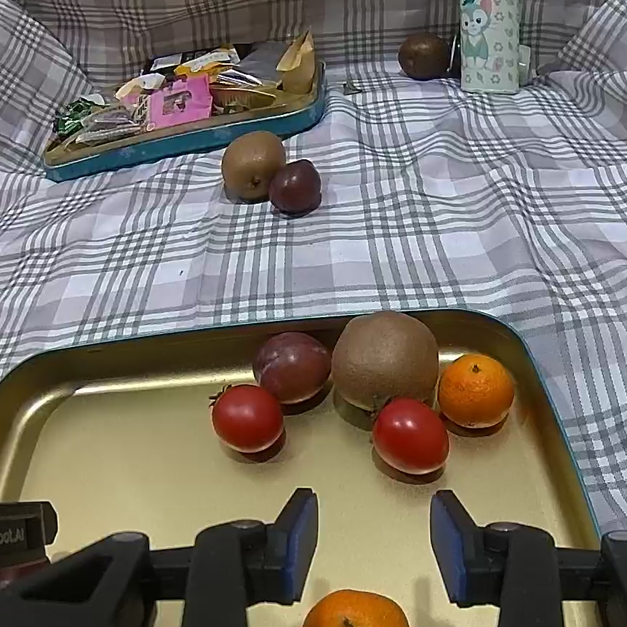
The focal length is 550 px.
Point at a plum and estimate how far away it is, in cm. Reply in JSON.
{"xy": [296, 186], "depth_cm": 36.9}
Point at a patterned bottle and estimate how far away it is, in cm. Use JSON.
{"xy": [489, 12], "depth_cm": 46.6}
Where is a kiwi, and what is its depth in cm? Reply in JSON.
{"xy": [253, 164], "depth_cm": 37.7}
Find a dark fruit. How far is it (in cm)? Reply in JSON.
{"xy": [423, 57], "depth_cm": 54.7}
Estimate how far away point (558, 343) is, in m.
0.299
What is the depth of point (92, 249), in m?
0.376
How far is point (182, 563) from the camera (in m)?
0.091
